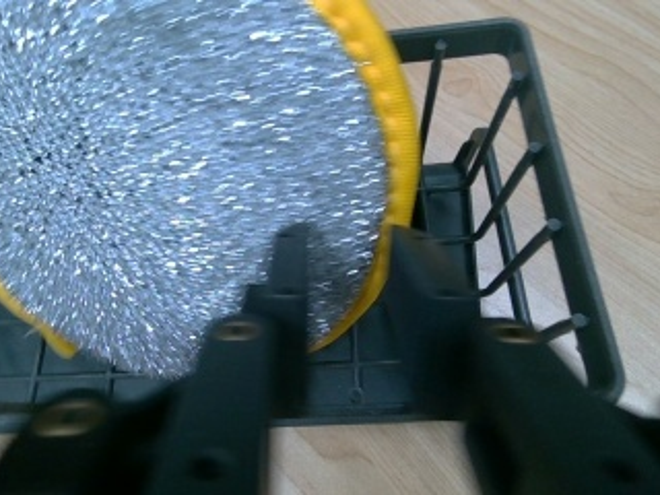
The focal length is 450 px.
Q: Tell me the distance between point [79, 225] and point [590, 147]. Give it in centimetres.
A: 21.7 cm
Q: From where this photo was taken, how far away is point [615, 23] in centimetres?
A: 23.8 cm
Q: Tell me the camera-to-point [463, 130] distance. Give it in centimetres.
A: 22.2 cm
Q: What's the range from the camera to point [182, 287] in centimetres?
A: 9.6 cm
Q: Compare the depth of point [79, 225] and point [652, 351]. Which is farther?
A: point [652, 351]
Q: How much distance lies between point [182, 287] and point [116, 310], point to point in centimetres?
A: 1.5 cm
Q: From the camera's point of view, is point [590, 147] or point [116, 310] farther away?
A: point [590, 147]
